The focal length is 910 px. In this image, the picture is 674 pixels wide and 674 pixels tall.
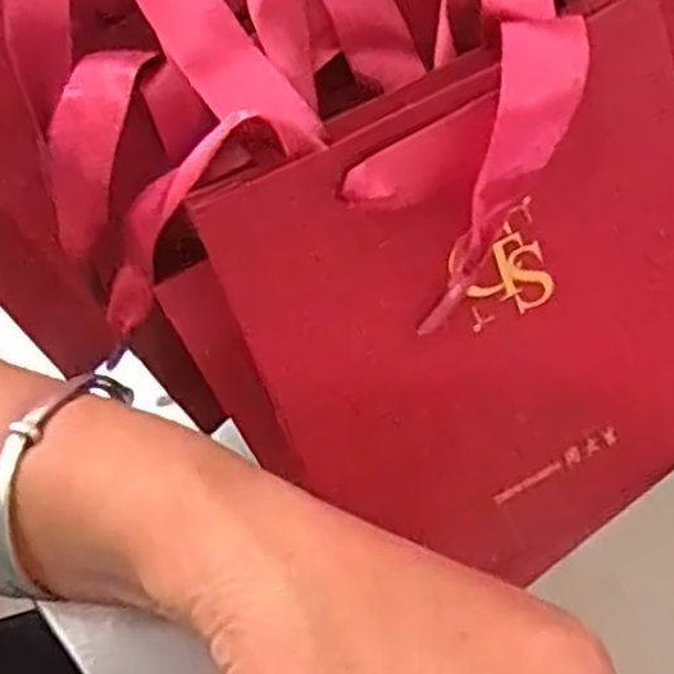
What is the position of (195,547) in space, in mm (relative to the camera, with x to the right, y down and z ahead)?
(-31, 46, 202)

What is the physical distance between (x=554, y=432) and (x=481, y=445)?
0.03m

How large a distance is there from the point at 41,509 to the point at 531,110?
0.15 metres

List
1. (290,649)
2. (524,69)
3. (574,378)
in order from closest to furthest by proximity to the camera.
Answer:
(290,649), (524,69), (574,378)

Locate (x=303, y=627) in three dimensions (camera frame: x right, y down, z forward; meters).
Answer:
(-0.007, 0.057, 0.186)

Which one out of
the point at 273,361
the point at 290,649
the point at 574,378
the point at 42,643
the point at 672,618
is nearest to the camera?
the point at 290,649

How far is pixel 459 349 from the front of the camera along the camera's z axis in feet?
0.81

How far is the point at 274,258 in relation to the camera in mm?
227

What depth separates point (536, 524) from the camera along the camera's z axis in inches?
10.97

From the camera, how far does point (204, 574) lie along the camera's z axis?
200 mm

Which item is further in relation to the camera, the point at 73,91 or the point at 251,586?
the point at 73,91

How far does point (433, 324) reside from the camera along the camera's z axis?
24.0 centimetres

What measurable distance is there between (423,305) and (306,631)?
3.47 inches

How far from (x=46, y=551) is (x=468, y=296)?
12.5 centimetres

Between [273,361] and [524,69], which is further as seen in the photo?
[273,361]

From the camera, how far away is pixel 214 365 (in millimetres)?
262

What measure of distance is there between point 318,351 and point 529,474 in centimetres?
7.7

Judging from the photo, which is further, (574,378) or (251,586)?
(574,378)

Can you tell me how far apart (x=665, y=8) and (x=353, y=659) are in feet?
0.63

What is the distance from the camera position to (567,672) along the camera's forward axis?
7.42 inches

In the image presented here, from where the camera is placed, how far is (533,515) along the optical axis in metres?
0.28

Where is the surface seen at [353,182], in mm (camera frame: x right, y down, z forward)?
(4, -37, 219)

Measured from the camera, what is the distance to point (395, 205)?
223 mm
